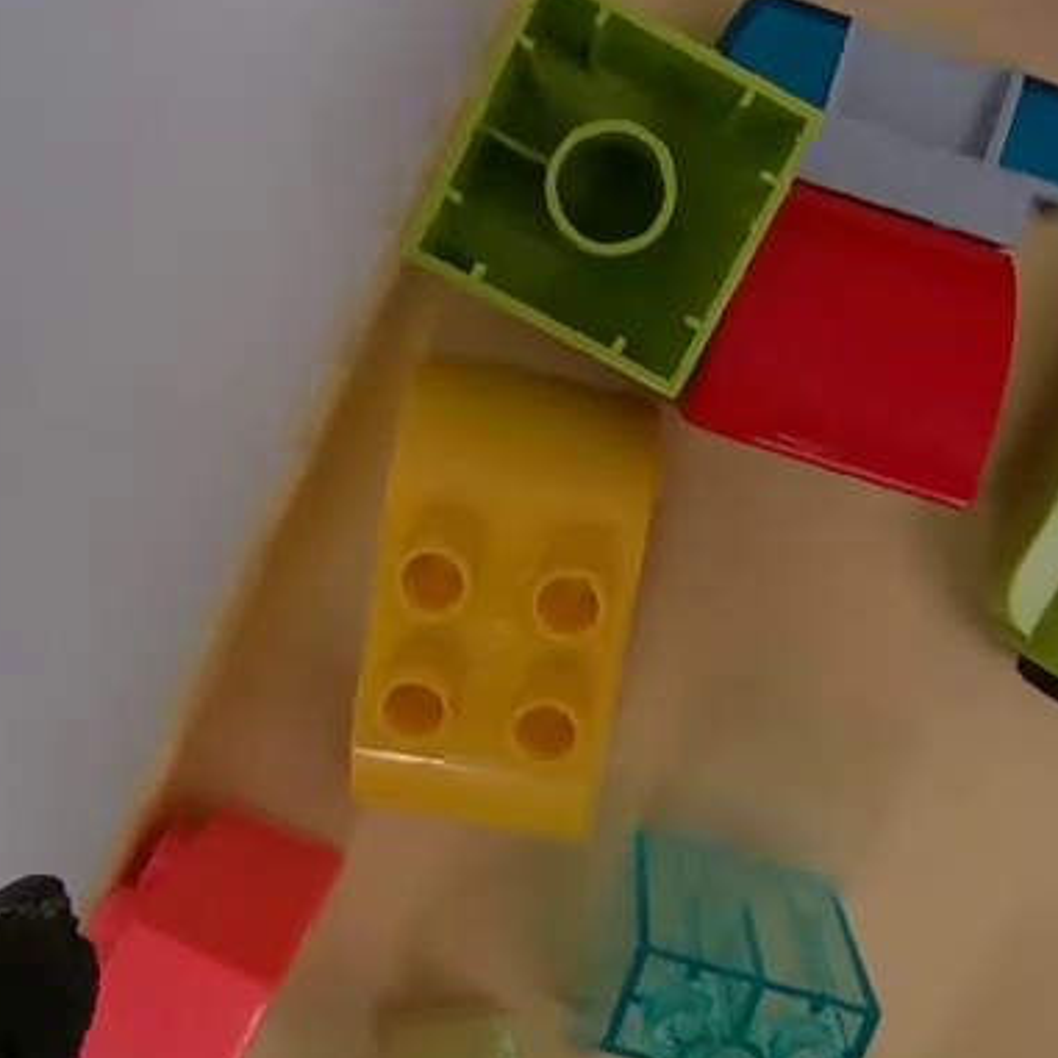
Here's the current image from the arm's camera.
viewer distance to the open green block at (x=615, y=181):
12 cm.
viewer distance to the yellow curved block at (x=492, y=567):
13 cm.
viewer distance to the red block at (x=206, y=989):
13 cm.
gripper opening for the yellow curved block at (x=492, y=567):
3 cm.
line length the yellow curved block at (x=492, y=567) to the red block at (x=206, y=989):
6 cm.
